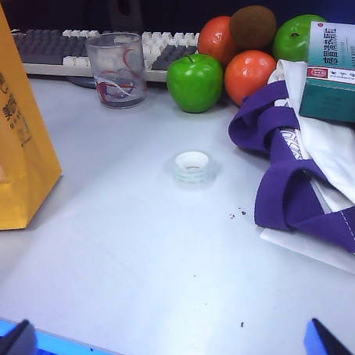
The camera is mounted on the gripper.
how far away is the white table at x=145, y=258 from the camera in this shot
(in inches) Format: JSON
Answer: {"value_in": 11.4}
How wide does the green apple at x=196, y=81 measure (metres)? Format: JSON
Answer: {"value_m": 0.078}
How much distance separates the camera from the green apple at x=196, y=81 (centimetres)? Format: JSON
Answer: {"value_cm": 47.1}
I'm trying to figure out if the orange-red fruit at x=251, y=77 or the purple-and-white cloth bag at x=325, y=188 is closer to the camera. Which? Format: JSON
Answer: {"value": "purple-and-white cloth bag"}
